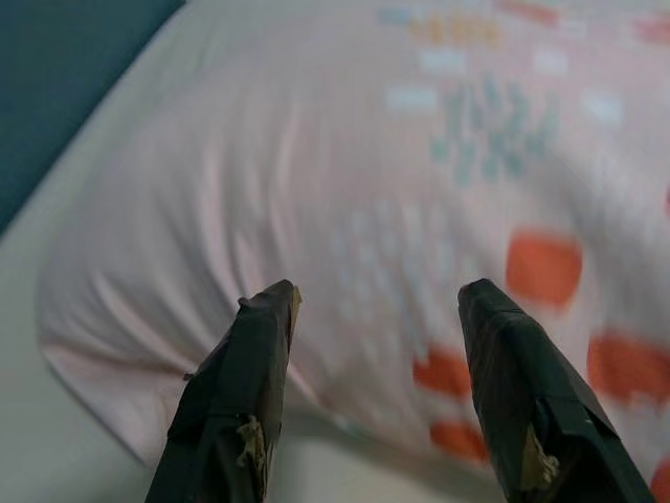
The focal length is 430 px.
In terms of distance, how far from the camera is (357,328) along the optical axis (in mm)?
175

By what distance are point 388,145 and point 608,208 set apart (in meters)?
0.088

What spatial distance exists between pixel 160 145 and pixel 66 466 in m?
0.204

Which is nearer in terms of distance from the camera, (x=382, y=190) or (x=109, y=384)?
(x=382, y=190)

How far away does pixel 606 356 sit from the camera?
0.495 feet

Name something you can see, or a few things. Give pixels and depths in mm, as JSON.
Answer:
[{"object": "pillow", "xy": [345, 188], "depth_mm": 180}]

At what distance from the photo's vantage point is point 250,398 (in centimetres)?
6.6

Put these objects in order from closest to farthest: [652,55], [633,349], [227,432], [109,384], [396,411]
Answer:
1. [227,432]
2. [633,349]
3. [396,411]
4. [652,55]
5. [109,384]

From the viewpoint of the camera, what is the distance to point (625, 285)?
0.149m

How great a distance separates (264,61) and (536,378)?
233 millimetres

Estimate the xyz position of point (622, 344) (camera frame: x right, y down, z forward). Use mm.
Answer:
(101, 35, 149)

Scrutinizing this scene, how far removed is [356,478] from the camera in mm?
236

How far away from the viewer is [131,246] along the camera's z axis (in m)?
0.210

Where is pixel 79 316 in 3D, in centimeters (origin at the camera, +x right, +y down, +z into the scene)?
(-13.9, 3.8, 22.7)

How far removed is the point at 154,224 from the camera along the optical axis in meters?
0.207

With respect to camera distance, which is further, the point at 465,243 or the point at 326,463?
the point at 326,463

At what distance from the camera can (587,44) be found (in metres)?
0.221

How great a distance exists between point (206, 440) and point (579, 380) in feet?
0.201
